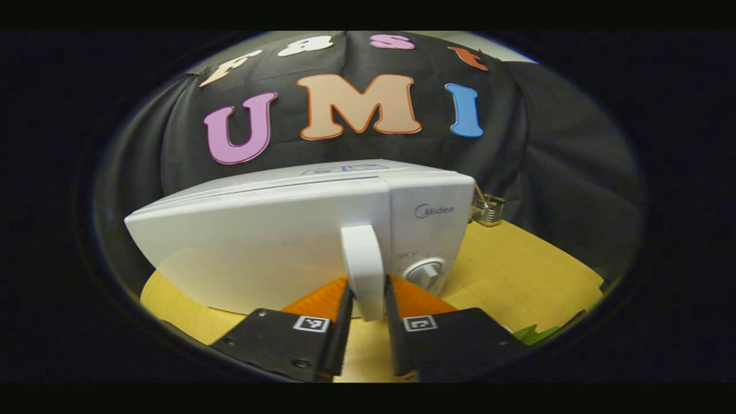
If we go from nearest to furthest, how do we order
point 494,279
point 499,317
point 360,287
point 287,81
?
point 360,287, point 499,317, point 494,279, point 287,81

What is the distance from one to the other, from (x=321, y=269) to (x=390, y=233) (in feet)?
0.205

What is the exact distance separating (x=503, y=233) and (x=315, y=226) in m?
0.523

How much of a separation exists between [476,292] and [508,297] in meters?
0.064

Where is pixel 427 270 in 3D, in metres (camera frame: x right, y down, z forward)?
(0.052, 0.061, 0.148)

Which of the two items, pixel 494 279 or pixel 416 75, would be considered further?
pixel 416 75

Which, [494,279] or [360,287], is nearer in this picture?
[360,287]

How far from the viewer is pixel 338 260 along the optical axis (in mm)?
132

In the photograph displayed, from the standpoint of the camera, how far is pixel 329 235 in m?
0.122

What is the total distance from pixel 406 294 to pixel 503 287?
0.267 meters

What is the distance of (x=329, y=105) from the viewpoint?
1.450 feet

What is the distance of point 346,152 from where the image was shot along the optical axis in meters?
0.521

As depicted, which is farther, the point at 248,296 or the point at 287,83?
the point at 287,83

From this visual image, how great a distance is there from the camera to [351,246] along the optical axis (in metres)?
0.109

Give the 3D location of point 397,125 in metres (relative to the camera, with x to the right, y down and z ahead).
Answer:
(0.085, -0.292, 0.500)

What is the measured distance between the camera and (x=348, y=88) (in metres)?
0.429

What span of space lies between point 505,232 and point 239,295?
0.608 metres

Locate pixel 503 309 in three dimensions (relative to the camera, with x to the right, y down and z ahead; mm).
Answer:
(212, 177, 187)

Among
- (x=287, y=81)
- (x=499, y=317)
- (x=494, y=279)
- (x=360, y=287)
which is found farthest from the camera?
(x=287, y=81)

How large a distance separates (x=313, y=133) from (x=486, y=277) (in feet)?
1.917

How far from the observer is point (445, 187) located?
128 mm

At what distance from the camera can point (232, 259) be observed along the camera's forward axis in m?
0.121

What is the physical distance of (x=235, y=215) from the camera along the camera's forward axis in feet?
0.347
